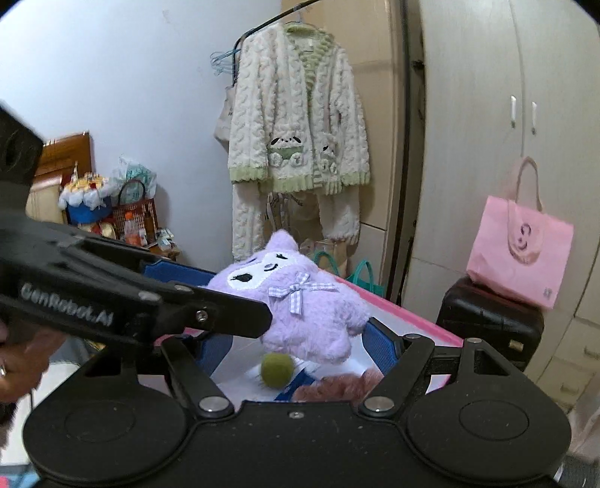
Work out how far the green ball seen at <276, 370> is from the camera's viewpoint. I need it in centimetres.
29.9 centimetres
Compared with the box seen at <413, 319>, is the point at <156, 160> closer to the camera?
no
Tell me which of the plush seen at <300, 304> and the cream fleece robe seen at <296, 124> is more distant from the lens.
the cream fleece robe
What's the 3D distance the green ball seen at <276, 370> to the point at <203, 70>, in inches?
57.2 inches
